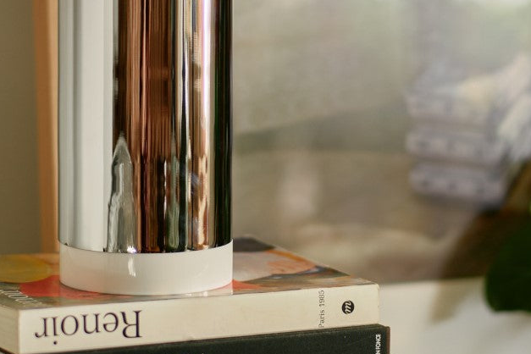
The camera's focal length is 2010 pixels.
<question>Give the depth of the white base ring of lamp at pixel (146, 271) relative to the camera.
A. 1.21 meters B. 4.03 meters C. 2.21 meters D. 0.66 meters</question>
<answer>A. 1.21 meters</answer>
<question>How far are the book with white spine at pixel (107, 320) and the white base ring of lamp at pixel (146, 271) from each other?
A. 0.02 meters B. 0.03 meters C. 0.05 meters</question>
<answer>C. 0.05 meters</answer>
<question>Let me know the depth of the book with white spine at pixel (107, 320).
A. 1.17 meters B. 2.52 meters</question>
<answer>A. 1.17 meters</answer>
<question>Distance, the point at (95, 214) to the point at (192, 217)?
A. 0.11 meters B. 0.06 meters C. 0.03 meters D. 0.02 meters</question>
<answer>B. 0.06 meters</answer>
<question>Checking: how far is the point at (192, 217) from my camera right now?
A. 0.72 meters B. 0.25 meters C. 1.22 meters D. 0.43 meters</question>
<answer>C. 1.22 meters</answer>
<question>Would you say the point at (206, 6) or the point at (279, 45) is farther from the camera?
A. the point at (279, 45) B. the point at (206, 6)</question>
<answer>A. the point at (279, 45)</answer>
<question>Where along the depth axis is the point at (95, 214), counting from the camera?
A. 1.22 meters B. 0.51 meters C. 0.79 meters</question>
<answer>A. 1.22 meters</answer>
